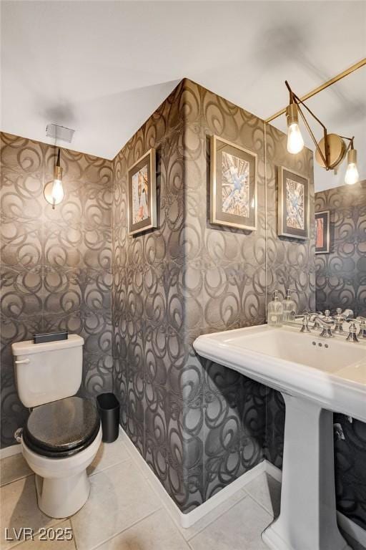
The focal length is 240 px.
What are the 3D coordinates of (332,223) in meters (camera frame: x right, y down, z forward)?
(0.75, -0.26, 1.22)

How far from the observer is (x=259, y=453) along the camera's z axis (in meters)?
1.53

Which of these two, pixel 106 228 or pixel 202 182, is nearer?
pixel 202 182

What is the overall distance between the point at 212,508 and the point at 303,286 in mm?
1294

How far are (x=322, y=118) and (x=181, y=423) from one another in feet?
5.64

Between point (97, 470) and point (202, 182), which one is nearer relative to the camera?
point (202, 182)

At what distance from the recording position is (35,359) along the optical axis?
5.22 feet

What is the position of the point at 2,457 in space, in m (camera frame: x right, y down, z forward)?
(-1.25, 1.26, 1.69)

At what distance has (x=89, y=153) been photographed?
1.99 metres

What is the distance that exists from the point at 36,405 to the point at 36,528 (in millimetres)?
603

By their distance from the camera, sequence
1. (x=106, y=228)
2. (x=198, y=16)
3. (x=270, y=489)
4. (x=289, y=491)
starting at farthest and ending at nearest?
(x=106, y=228)
(x=270, y=489)
(x=289, y=491)
(x=198, y=16)

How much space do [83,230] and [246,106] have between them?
4.73ft

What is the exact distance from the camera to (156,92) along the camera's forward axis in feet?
4.31

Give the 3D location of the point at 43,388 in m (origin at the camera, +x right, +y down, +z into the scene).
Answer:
(-0.92, 0.75, 1.61)

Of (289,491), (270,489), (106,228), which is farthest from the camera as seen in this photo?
(106,228)

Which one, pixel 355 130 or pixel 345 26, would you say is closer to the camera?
pixel 345 26

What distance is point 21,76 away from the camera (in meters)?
1.21

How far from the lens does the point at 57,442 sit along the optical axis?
1204mm

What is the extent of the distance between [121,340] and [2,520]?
1093mm

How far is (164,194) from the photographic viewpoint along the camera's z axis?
134cm

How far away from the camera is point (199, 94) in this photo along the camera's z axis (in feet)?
4.06

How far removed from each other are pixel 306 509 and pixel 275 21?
1977 millimetres

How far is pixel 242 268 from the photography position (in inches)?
54.5
